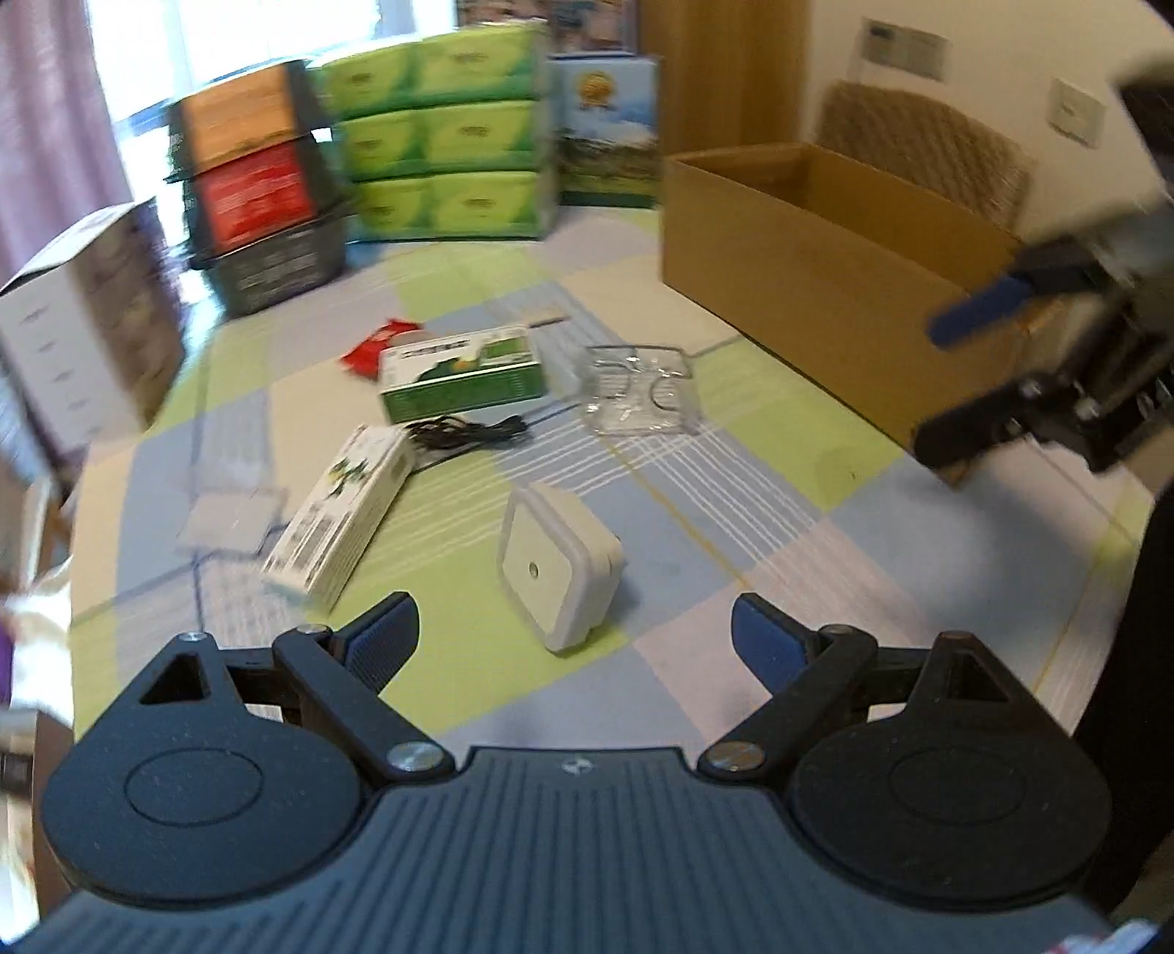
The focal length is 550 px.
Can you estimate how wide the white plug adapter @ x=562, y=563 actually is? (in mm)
69

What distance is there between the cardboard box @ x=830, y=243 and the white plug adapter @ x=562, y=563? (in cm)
27.4

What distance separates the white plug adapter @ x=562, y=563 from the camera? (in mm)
231

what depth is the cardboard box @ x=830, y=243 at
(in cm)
31.8

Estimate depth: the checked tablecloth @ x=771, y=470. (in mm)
337

